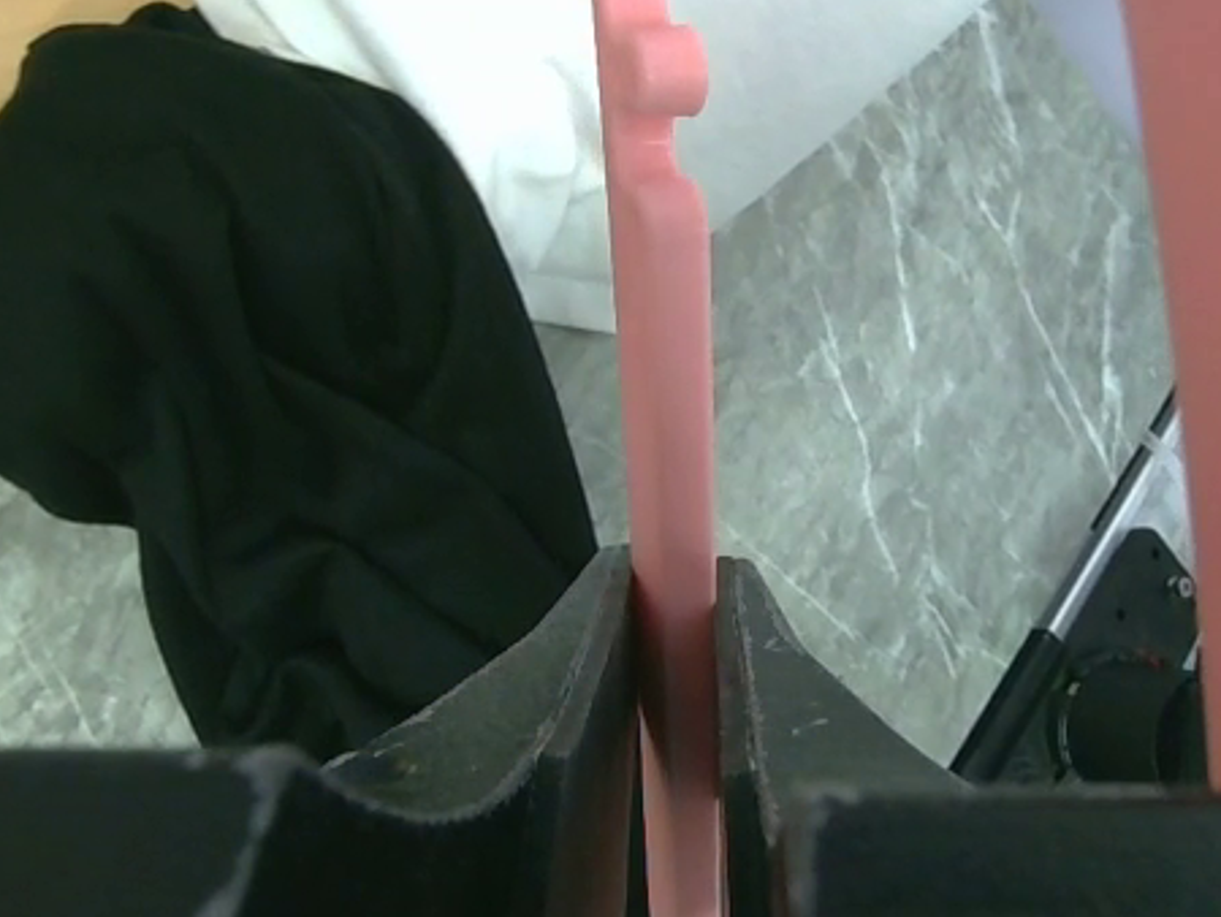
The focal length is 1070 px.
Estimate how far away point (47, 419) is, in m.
0.270
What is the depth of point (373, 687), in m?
0.333
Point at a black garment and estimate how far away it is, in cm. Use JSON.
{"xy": [215, 310], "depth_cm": 27.1}
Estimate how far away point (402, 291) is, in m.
0.305
